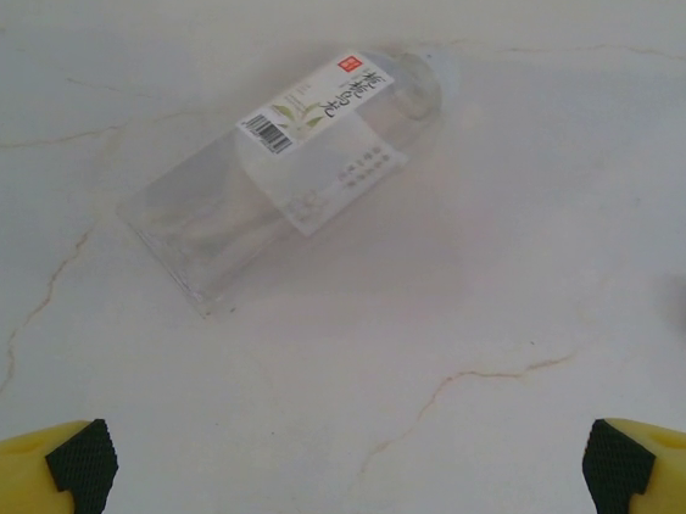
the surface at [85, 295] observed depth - 24.8 cm
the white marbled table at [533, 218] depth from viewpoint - 28.4 cm
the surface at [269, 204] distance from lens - 27.4 cm
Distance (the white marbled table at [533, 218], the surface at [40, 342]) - 27.7 cm
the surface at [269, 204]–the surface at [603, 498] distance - 22.1 cm
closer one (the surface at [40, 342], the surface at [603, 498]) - the surface at [603, 498]
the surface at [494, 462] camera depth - 23.5 cm
